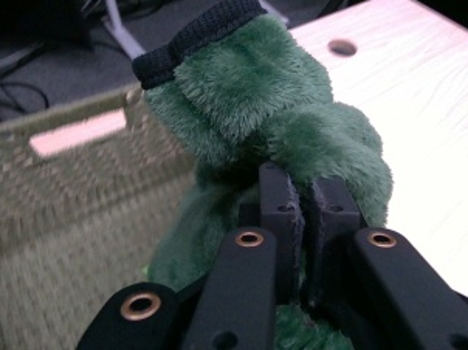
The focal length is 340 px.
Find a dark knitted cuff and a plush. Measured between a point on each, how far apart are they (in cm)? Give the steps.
Dark knitted cuff: at (239, 10), depth ~ 14.0 cm
Plush: at (236, 85), depth ~ 14.1 cm
Difference across the image ~ 3.2 cm
Depth difference = 14.1 - 14.0 = 0.1 cm
Total distance = sqrt(difference across the image**2 + depth difference**2) = sqrt(3.2**2 + 0.1**2) = 3.2 cm
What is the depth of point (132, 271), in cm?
31.8
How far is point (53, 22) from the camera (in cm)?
126.3
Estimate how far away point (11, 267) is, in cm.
31.1
